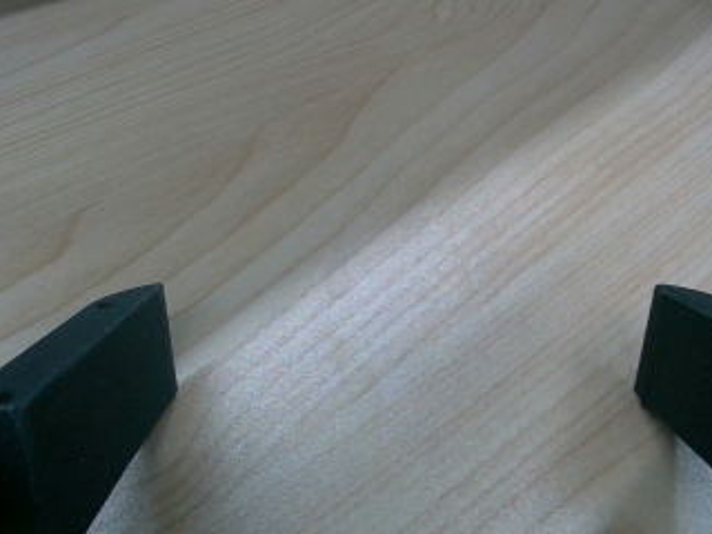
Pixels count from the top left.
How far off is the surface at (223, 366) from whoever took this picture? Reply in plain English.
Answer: Relative to the camera, the surface at (223, 366) sits at a depth of 13.3 cm.
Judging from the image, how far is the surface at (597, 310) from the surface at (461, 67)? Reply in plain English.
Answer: The Euclidean distance from the surface at (597, 310) to the surface at (461, 67) measures 11.6 cm.
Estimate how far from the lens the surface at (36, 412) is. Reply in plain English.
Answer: The distance between the lens and the surface at (36, 412) is 6.2 cm.
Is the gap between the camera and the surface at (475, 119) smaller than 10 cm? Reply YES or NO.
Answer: NO
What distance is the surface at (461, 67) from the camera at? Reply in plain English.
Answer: Looking through the camera, the surface at (461, 67) is about 20.0 cm away.
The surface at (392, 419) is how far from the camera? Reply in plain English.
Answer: The z-distance from the camera to the surface at (392, 419) is 12.5 cm.
